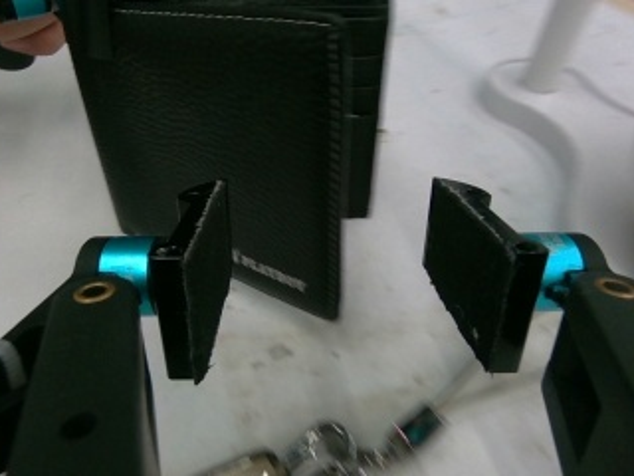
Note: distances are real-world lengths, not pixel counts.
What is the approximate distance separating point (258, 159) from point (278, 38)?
37 millimetres

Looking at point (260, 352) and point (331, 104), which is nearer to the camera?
point (331, 104)

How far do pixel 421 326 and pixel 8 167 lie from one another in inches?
9.34

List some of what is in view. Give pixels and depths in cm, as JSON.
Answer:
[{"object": "black wallet", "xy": [220, 149], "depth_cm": 14.0}, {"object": "metal keys", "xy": [321, 447], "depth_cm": 13.3}]

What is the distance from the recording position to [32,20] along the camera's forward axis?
19.2 centimetres

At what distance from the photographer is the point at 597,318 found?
0.069 metres

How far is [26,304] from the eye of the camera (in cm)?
17.5

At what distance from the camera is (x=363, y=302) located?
0.175 metres

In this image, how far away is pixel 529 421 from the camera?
14.5 cm

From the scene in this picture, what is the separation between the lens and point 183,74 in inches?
5.19

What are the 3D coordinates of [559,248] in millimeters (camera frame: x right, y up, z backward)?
(48, -2, -87)

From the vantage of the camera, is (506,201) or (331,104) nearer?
(331,104)

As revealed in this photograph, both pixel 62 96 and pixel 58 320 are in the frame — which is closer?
pixel 58 320

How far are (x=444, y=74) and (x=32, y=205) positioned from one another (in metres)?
0.263

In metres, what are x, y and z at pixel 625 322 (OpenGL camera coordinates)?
(0.047, -0.013, -0.068)

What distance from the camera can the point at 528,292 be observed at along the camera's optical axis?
8.1 cm

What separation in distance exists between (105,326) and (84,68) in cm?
12.1

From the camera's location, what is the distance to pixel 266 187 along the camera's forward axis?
0.140 meters
